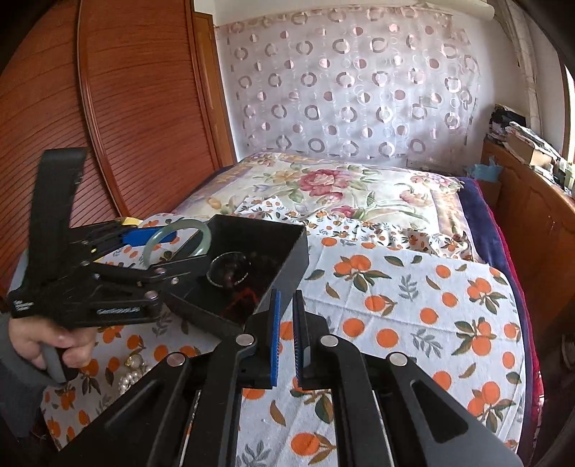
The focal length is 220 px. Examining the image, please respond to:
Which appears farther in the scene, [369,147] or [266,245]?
[369,147]

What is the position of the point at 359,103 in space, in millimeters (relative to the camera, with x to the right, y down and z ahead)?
(614, -1169, 1526)

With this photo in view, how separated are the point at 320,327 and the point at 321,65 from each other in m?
2.039

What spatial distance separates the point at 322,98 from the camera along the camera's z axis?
63.44 inches

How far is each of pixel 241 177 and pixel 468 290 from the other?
113.1 centimetres

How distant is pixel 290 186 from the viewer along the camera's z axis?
3.489ft

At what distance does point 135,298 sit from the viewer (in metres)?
0.105

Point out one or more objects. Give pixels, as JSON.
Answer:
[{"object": "box", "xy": [288, 252]}, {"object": "bangle", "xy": [201, 230]}]

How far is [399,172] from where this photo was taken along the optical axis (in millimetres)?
1060

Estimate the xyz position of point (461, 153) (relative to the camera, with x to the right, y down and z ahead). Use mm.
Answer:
(1511, -768, 1349)

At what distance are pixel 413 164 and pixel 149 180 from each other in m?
1.982

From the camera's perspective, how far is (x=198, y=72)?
93.3 cm

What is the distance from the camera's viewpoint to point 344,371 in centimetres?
6.1

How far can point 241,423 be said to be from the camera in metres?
0.132

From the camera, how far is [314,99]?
1638 millimetres

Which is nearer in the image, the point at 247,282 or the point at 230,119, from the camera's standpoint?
the point at 247,282

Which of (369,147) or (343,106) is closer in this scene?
(343,106)

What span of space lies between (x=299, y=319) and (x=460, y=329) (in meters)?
0.191
